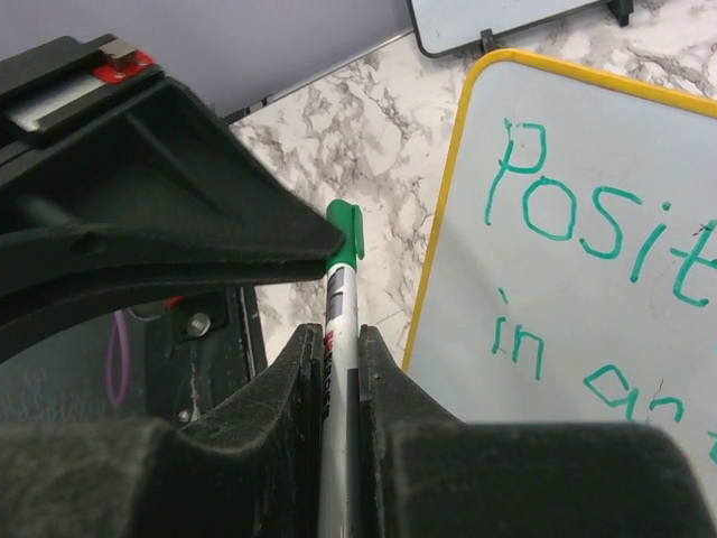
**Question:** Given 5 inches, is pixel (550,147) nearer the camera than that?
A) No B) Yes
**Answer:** A)

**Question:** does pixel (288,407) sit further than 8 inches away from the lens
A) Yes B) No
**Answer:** B)

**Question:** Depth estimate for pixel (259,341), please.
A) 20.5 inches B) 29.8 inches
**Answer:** A)

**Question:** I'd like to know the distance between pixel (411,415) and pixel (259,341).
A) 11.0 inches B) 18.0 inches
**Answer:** B)

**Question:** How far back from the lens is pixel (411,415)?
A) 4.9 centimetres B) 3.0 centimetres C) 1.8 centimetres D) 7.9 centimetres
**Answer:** D)

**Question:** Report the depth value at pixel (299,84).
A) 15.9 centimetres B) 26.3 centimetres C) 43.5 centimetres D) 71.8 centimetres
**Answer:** D)

